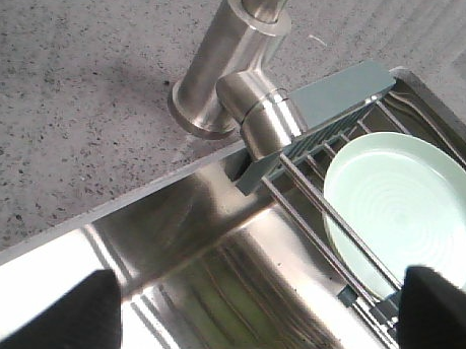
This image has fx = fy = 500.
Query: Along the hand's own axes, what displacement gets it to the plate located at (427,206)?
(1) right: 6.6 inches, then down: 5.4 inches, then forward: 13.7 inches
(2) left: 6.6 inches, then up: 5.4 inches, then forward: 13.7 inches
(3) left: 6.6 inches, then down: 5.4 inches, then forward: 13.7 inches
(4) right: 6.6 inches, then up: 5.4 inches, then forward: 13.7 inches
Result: (1)
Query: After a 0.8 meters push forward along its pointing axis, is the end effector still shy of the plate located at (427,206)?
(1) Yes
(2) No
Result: (2)
